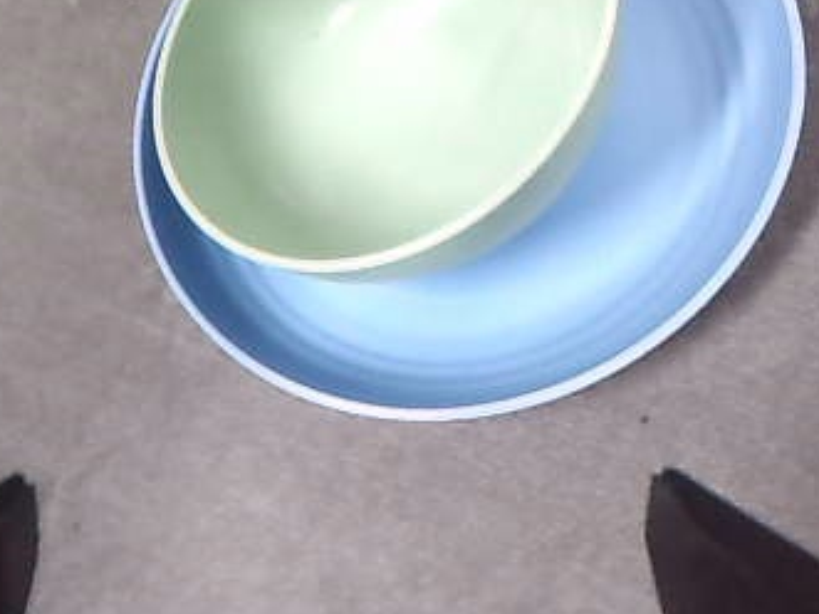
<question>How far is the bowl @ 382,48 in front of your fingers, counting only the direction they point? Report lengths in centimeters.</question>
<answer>25.0 cm</answer>
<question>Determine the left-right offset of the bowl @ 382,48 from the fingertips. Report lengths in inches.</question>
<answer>0.5 in to the right</answer>
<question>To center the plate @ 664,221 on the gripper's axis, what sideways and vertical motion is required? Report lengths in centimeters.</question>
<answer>9.2 cm to the right, 3.8 cm down</answer>
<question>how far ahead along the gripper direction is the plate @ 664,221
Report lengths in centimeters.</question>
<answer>19.4 cm</answer>
